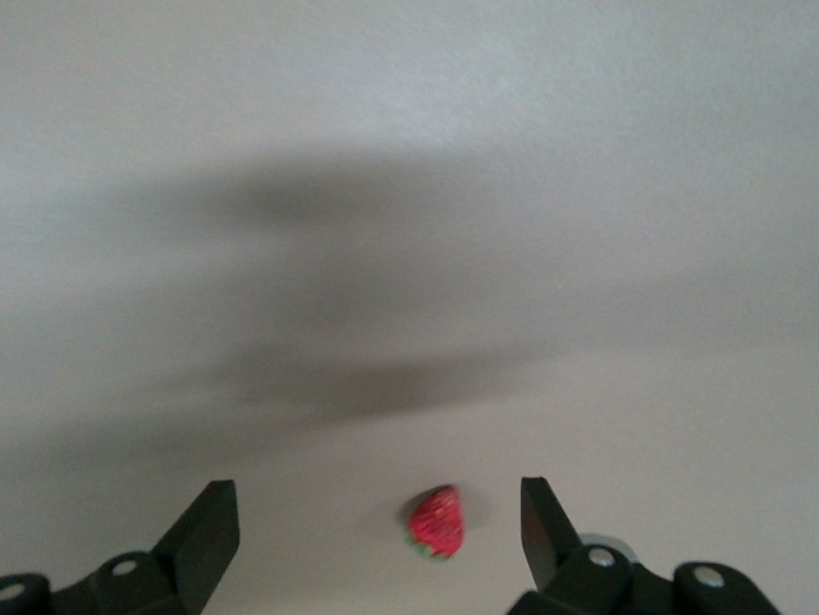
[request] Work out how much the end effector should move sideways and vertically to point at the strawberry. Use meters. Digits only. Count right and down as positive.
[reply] +0.025, +0.072
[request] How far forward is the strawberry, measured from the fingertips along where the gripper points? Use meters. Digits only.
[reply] 0.102
